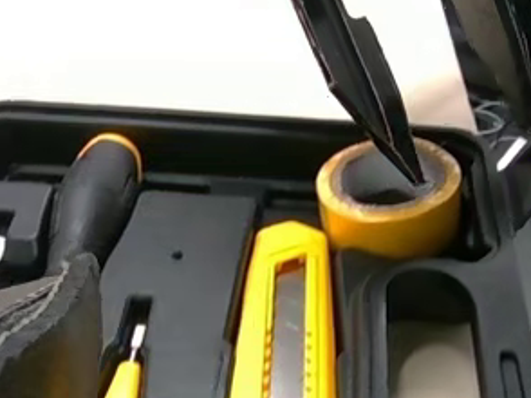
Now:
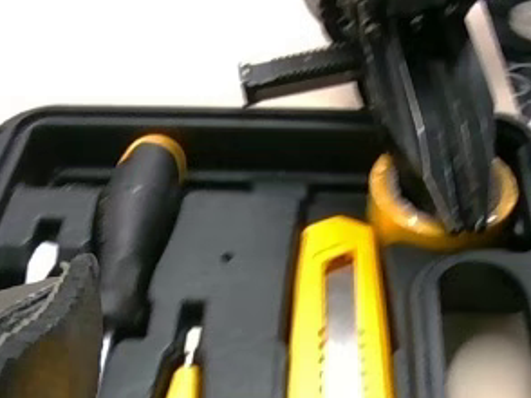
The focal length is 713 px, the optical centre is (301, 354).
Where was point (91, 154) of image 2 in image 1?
[47, 150]
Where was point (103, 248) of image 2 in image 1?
[54, 241]
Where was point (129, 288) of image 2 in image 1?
hidden
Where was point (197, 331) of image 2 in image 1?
[143, 327]
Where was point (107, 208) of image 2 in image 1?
[60, 203]
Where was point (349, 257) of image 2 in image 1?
[301, 261]
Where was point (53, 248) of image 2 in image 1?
[1, 240]
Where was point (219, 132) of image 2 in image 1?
[179, 135]
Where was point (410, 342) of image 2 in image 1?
[356, 346]
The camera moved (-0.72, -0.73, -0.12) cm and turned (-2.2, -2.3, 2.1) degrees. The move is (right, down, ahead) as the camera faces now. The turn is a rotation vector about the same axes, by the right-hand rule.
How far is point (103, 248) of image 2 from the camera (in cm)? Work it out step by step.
Match in image 1: (54, 241)
Lens distortion: small
With the camera's turn undone = (54, 241) rotated by (2.2, 2.3, -2.1) degrees = (80, 223)
Shift in y = 223 - 248 = -25 px
Pixels from centre = 223 - 354 = -131 px
Depth = (focal length * move down - pixels from centre * move ahead) / shift = (713 * (-0.73) - (-131) * (-0.12)) / (-25) = (-520.49 - 15.72) / (-25) = -536.21 / (-25) = 21.4 cm
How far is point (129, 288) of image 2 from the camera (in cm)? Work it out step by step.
Match in image 1: hidden, so can't triangulate
Estimated depth ≈ 20.6 cm
